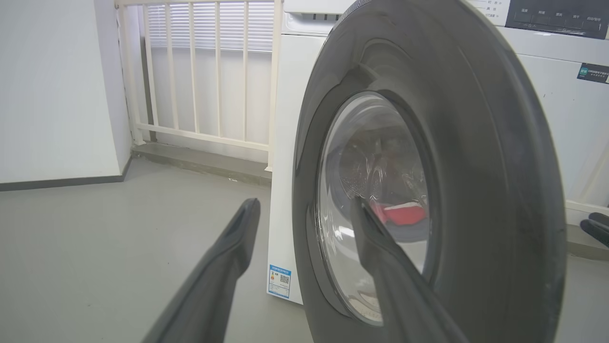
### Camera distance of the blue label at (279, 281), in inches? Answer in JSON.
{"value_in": 26.3}

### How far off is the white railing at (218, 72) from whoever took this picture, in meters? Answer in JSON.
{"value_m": 1.407}

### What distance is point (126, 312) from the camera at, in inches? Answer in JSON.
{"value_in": 25.2}

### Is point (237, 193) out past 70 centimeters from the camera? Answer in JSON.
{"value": true}

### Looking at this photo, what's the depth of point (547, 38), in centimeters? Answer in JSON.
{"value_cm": 35.0}

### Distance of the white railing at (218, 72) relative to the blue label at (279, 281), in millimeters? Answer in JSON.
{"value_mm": 1253}

